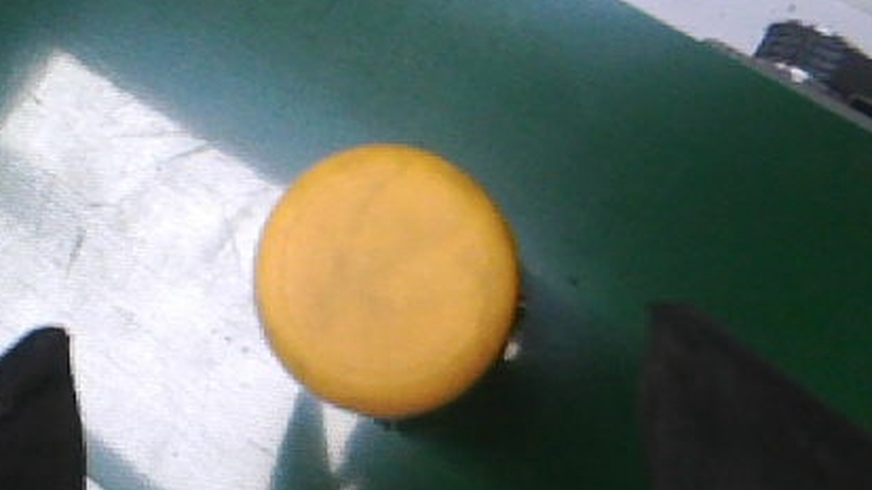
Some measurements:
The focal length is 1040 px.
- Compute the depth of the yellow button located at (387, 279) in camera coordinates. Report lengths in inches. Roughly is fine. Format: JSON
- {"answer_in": 6}
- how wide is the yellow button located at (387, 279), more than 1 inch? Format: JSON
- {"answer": true}
